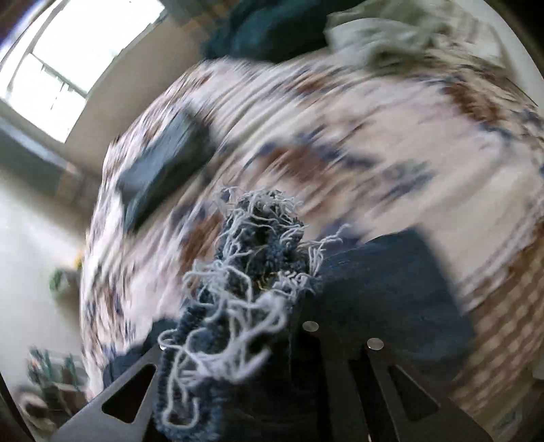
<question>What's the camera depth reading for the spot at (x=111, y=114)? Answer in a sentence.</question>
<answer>That's 99.3cm.</answer>
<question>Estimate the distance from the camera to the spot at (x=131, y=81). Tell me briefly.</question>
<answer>Approximately 88.1cm.</answer>
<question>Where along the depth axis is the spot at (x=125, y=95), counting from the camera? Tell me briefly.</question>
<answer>94.2cm or so.</answer>
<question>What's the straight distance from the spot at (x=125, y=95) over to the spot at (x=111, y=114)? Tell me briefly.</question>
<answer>approx 18.8cm</answer>
